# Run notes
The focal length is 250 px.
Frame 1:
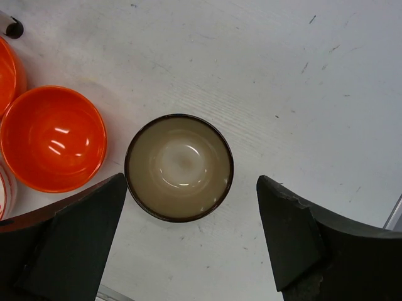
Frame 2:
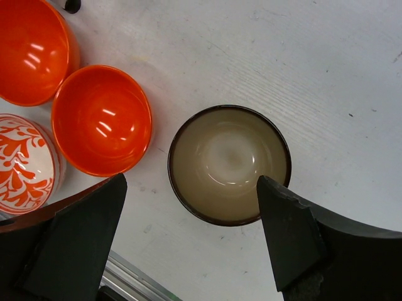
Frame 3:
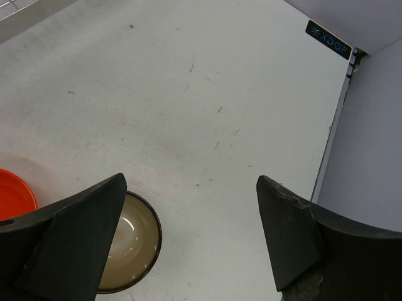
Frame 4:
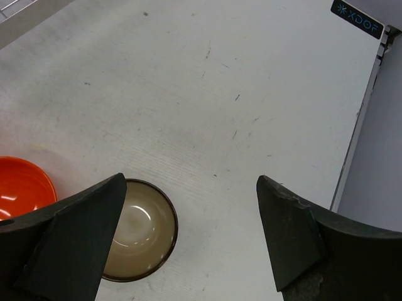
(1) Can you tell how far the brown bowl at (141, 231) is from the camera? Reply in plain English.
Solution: 321 mm from the camera.
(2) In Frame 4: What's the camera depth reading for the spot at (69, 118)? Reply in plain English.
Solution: Looks like 334 mm.
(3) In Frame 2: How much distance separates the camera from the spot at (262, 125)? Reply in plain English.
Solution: Roughly 218 mm.
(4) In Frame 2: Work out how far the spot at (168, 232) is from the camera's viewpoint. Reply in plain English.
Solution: It's about 309 mm away.
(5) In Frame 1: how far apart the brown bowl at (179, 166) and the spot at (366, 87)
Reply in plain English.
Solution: Around 255 mm, point to point.
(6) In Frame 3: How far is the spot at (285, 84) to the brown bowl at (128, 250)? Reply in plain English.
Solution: approx 374 mm
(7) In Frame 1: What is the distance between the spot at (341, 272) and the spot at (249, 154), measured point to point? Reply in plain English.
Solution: The distance is about 251 mm.
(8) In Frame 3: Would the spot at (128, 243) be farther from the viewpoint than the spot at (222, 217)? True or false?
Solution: false
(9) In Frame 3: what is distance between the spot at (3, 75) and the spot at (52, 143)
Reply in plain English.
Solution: It comes to 112 mm.
